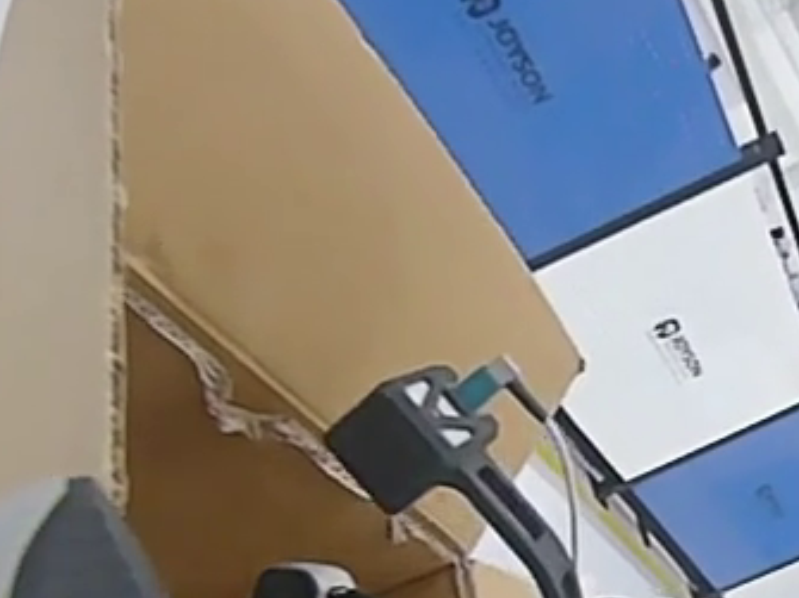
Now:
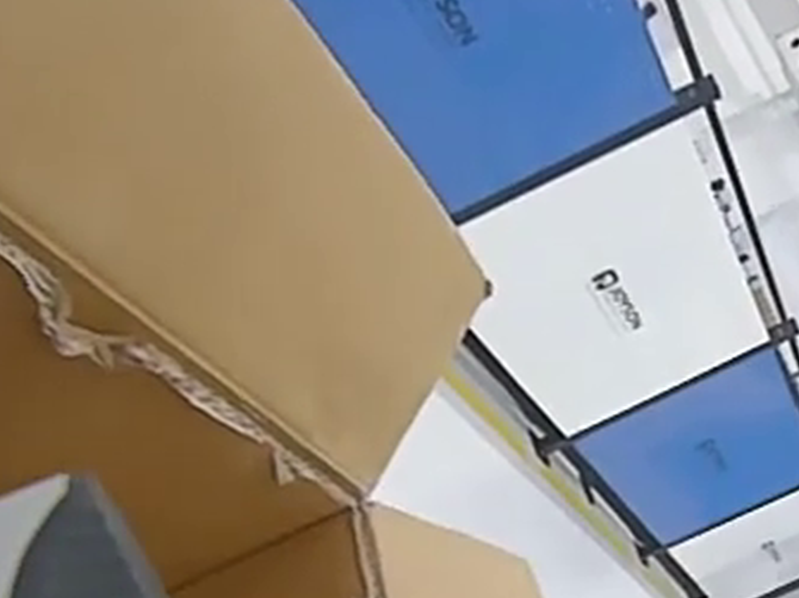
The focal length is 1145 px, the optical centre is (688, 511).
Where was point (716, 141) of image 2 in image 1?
[777, 190]
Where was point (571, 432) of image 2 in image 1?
[629, 476]
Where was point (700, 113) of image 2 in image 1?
[763, 166]
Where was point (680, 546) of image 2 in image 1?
[734, 591]
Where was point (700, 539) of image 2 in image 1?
[754, 584]
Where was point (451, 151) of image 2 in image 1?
[525, 203]
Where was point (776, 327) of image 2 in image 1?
out of view
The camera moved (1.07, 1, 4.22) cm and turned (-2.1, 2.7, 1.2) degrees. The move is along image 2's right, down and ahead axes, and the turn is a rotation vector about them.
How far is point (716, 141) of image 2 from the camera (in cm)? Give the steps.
Match in image 1: (777, 190)
Lens distortion: small
Corrected for the turn = (777, 190) rotated by (2.1, -2.7, -1.2) degrees = (716, 144)
Parallax in y = 144 - 141 = 3 px, too small to triangulate
Estimated depth ≈ 332.4 cm
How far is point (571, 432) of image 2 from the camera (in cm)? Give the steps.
Match in image 1: (629, 476)
Lens distortion: small
Corrected for the turn = (629, 476) rotated by (2.1, -2.7, -1.2) degrees = (573, 436)
Parallax in y = 436 - 432 = 4 px, too small to triangulate
Estimated depth ≈ 447.2 cm
